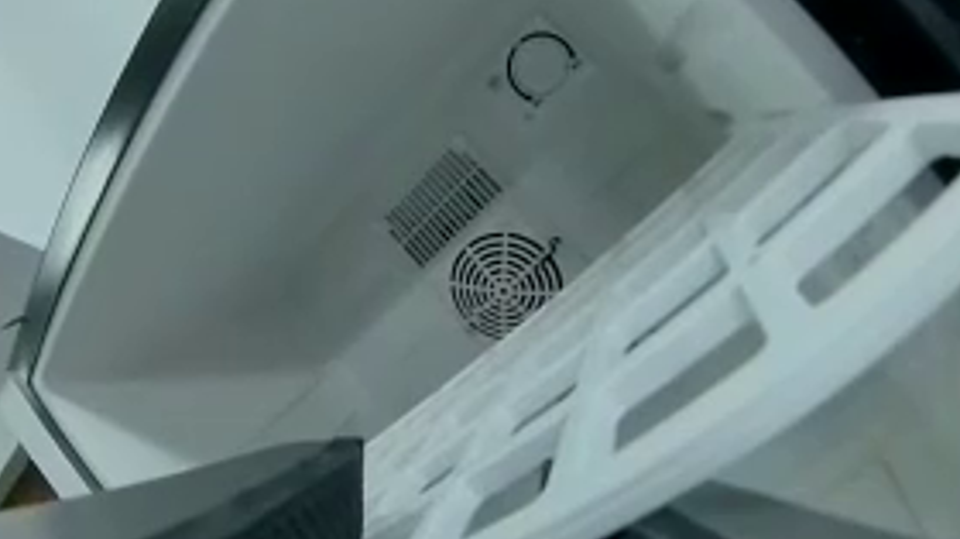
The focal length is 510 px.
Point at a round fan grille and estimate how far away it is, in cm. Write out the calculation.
Position in the image: (505, 276)
Endpoints: (458, 307), (552, 244)
Apparent span = √((552 - 458)² + (307 - 244)²) = 113 px
Actual span ≈ 8.1 cm
Distance from the camera = focal length · actual span / apparent span = 510 · 8.1 / 113 = 36.6 cm
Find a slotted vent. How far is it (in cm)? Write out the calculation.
Position in the image: (454, 190)
Endpoints: (400, 246), (480, 166)
Apparent span = √((480 - 400)² + (246 - 166)²) = 113 px
Actual span ≈ 8.4 cm
Distance from the camera = focal length · actual span / apparent span = 510 · 8.4 / 113 = 37.9 cm
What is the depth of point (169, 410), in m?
0.300
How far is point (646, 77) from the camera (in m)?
0.304
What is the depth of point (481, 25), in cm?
31.0
